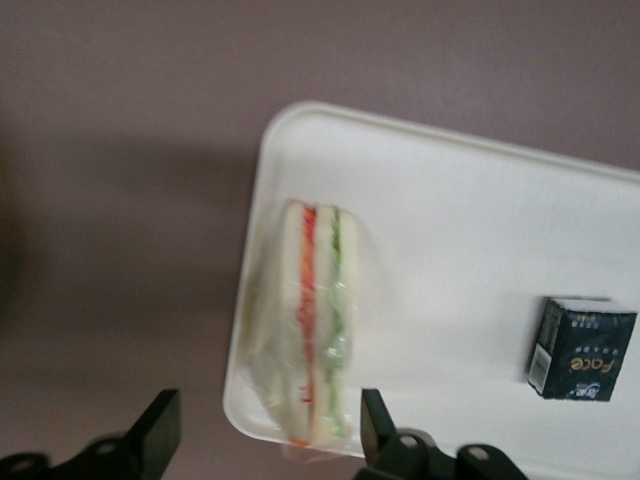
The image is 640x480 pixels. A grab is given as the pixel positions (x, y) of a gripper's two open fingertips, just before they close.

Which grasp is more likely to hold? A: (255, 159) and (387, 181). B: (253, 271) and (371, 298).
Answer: B

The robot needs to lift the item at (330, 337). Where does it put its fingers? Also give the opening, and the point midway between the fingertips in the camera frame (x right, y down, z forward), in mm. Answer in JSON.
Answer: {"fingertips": [[247, 308], [368, 327]], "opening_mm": 81, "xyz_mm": [-9, 48, 255]}

